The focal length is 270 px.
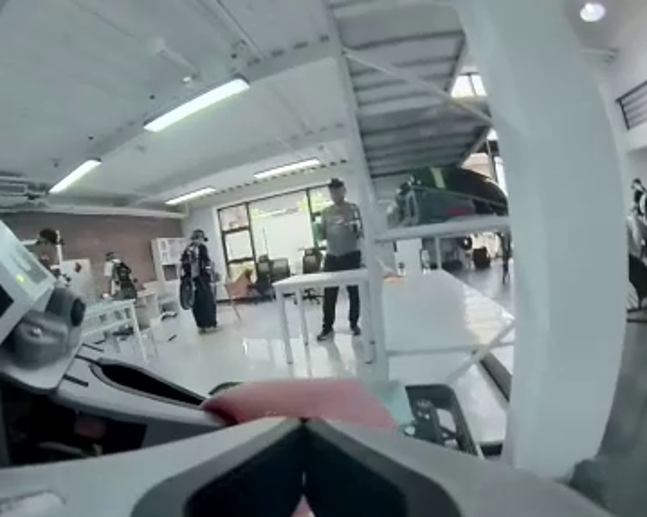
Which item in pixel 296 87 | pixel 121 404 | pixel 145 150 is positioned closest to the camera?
pixel 121 404

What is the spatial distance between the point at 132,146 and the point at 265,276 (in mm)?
2941

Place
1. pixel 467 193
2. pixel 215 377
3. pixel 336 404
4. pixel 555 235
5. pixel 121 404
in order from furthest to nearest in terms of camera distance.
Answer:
pixel 215 377 → pixel 467 193 → pixel 555 235 → pixel 336 404 → pixel 121 404

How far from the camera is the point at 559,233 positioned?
52.9 cm

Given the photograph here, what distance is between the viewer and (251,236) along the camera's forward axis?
467.1 cm

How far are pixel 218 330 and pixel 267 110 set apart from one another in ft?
10.470

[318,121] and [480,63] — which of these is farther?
[318,121]

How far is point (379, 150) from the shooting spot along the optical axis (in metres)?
1.291

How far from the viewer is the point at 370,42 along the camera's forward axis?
1.044 m

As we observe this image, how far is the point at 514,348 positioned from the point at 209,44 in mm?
2908

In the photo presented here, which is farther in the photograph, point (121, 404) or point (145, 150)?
point (145, 150)

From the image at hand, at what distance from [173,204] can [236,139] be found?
186.7cm

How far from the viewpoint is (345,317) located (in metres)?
3.600

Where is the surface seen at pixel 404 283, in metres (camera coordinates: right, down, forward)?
(0.655, 0.199, 2.139)

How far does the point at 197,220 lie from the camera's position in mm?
4800

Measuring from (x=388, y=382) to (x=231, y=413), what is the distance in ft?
1.624

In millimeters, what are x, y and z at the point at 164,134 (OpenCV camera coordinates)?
(-2127, -1729, 3213)

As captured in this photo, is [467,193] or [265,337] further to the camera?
[265,337]

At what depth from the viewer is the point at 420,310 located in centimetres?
134.6

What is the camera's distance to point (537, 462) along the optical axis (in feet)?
1.777

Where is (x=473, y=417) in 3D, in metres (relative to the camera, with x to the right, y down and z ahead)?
(0.714, 0.733, 1.068)

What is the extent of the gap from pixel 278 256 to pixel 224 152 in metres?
1.999

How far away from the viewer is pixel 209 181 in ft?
15.013
